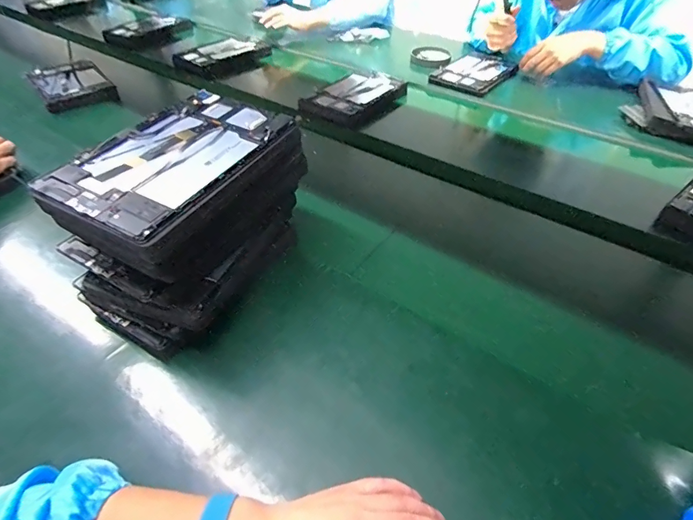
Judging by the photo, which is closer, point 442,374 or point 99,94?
point 442,374

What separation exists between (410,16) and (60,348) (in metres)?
1.673

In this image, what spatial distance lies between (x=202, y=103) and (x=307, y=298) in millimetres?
279

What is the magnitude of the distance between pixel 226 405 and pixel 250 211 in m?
0.215

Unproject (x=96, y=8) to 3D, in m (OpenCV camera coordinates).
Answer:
(-1.163, -1.171, 1.857)

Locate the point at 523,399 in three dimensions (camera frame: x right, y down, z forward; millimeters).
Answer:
(186, 145, 405)

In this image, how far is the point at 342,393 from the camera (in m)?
0.415

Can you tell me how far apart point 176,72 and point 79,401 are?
0.972 m

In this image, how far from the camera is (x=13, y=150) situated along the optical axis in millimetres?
744

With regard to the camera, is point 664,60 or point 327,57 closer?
point 664,60

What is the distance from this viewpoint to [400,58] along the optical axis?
1.420 meters

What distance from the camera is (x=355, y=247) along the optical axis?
0.581 metres

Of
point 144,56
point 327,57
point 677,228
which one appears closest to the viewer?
point 677,228

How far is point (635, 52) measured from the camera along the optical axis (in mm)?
971

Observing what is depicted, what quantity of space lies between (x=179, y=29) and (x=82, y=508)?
165.8 centimetres

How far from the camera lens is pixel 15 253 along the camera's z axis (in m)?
0.609

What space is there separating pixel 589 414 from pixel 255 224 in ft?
1.401

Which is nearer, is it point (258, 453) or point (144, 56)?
point (258, 453)

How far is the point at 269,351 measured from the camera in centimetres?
44.9

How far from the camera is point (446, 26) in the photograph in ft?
5.167

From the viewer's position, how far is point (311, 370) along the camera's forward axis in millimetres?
433

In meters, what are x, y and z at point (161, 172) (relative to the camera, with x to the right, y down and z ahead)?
(-0.188, -0.089, 0.405)

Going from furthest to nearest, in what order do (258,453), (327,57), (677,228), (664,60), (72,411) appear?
(327,57) > (664,60) > (677,228) > (72,411) > (258,453)
